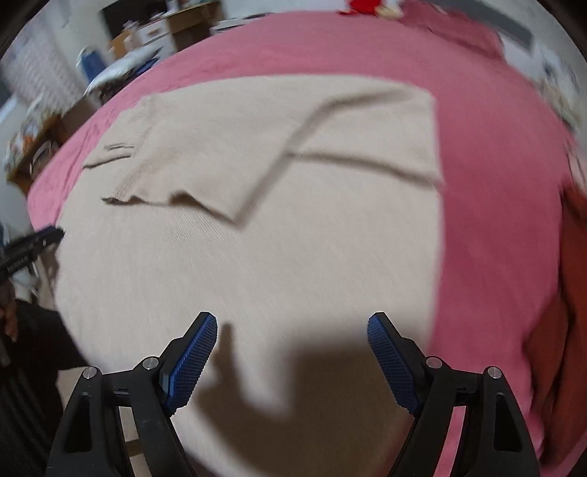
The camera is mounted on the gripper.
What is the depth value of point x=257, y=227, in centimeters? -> 18.0
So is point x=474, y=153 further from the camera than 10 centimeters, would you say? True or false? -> True
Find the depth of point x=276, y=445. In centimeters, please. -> 10.3
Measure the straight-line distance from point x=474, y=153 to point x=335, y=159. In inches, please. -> 7.9
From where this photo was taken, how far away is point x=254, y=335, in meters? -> 0.141
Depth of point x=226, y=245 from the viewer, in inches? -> 6.9
